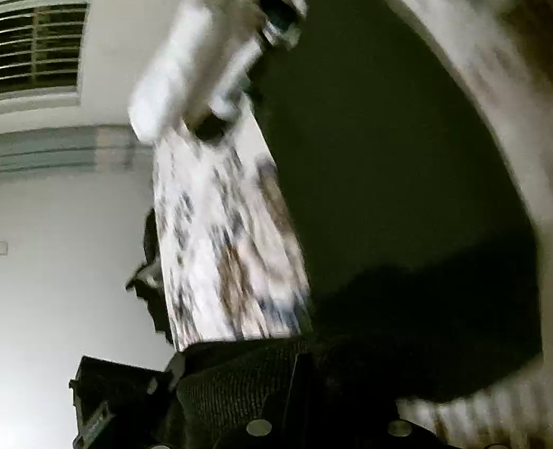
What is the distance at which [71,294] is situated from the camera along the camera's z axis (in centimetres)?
195.8

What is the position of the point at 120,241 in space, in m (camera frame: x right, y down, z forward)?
(-1.147, 0.083, 2.180)

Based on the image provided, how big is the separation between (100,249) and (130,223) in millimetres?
291

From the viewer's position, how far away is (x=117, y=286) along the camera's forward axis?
6.953 ft

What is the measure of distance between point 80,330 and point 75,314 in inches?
4.55

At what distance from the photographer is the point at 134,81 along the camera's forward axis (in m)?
1.752

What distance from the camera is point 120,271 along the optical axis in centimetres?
214.7

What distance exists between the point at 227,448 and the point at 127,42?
1.991 metres

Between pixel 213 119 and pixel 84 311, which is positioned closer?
pixel 213 119

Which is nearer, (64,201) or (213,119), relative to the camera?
(213,119)

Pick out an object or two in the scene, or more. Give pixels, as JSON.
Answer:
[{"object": "barred window", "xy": [13, 52]}]

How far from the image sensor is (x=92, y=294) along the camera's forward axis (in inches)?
79.96

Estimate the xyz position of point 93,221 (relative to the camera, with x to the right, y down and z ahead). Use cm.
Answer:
(-135.2, -7.0, 211.8)

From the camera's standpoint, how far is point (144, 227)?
2.260 meters

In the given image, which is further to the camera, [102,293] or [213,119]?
[102,293]

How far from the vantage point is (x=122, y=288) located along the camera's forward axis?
213.4 cm

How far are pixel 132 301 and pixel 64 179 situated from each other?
3.507 feet

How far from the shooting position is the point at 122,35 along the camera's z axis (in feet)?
4.712
